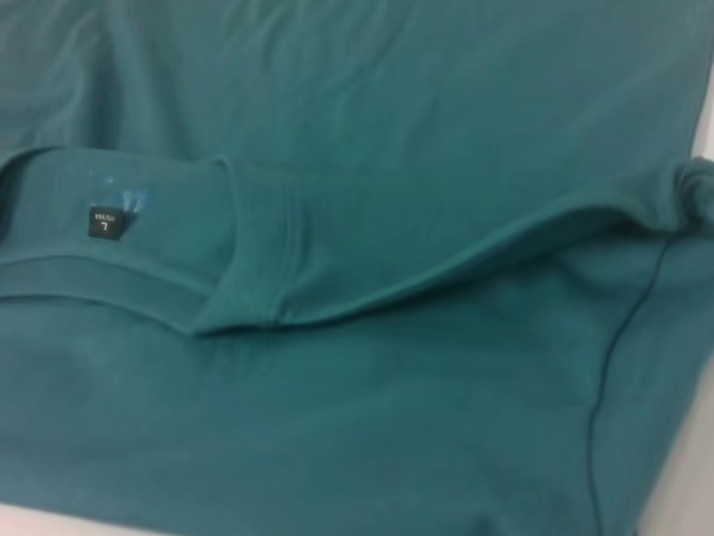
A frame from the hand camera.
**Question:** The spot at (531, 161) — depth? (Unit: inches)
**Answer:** 12.4 in

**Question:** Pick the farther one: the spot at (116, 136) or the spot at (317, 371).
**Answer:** the spot at (116, 136)

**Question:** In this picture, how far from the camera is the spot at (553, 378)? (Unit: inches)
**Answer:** 10.2 in

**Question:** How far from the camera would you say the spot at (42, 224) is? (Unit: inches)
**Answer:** 14.5 in

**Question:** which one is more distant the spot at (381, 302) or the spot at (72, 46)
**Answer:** the spot at (72, 46)

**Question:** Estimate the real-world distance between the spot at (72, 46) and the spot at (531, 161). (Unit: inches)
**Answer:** 11.9 in

